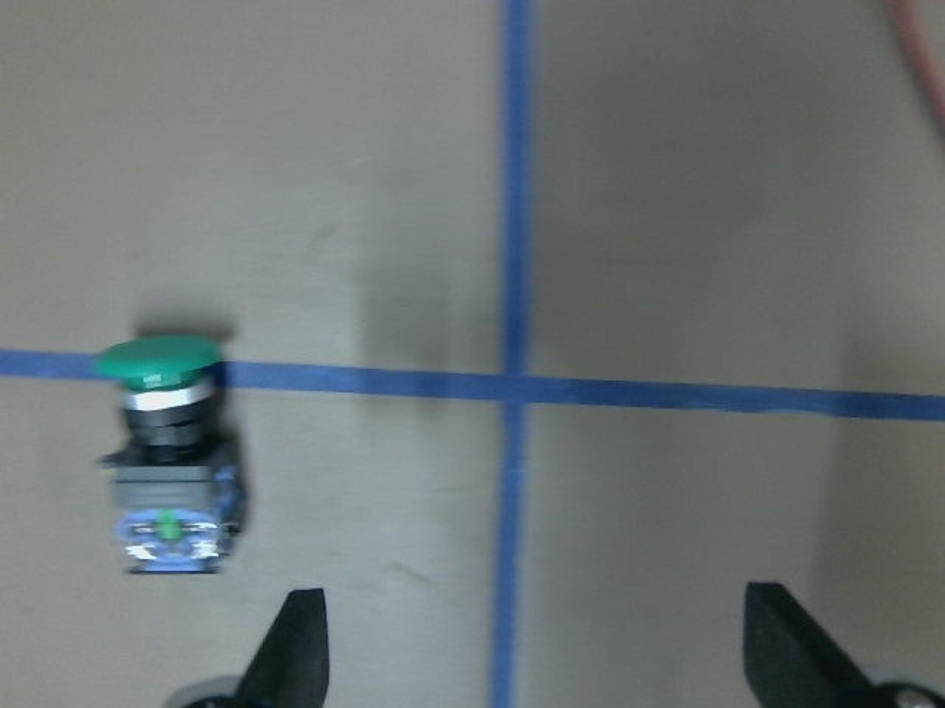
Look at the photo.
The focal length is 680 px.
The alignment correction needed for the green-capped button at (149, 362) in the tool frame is 11.7 cm to the left and 4.9 cm up.
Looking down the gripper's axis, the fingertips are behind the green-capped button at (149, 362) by 6.2 cm.
